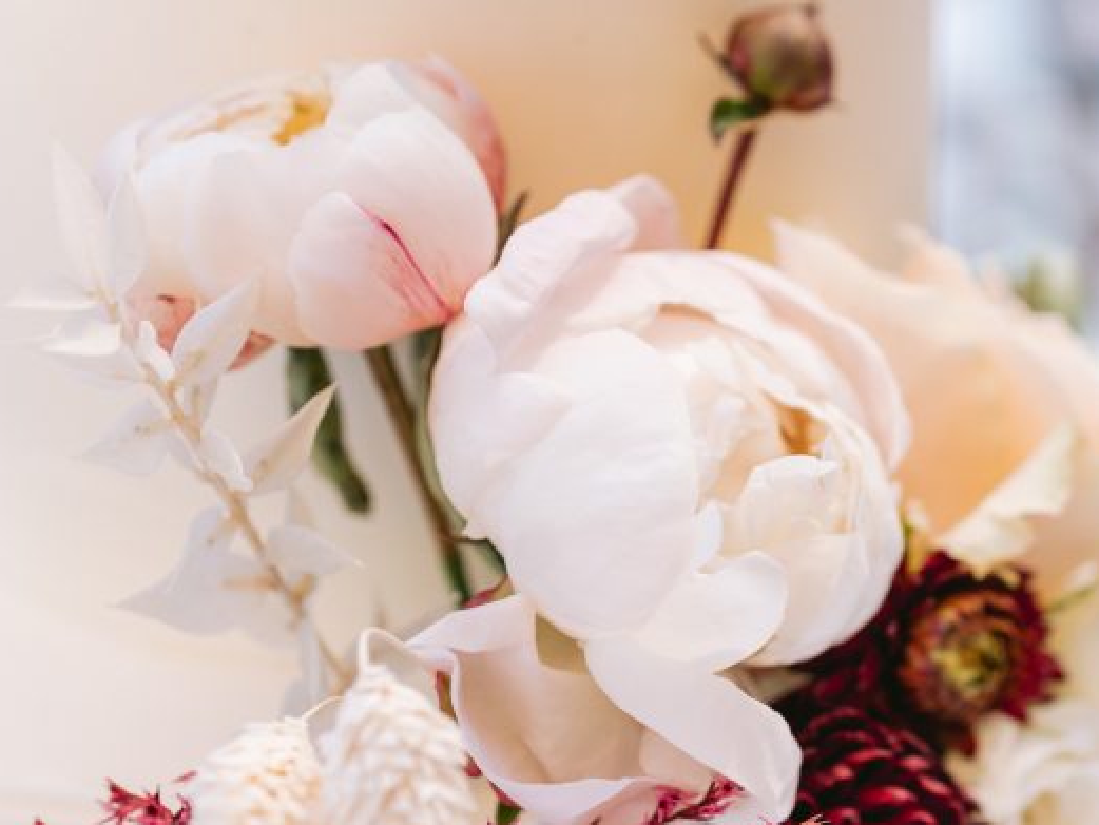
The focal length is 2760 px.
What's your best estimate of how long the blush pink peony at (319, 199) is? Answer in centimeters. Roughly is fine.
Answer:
6
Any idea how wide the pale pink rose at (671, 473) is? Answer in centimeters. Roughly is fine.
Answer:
7
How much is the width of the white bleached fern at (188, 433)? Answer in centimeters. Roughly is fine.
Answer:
4
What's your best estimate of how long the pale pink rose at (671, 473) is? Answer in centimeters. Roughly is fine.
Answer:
10
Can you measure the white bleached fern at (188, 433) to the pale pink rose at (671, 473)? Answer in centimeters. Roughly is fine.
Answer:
8
